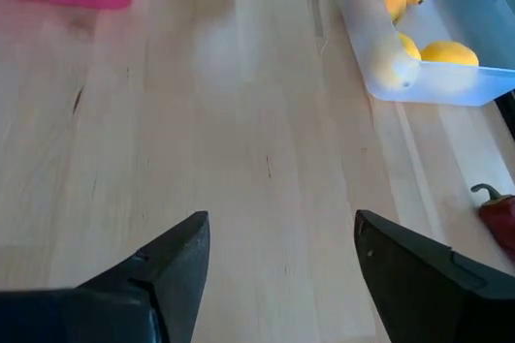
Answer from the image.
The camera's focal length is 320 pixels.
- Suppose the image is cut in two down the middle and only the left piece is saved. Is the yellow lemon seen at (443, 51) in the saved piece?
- No.
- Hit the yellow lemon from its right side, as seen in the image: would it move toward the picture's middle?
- Yes.
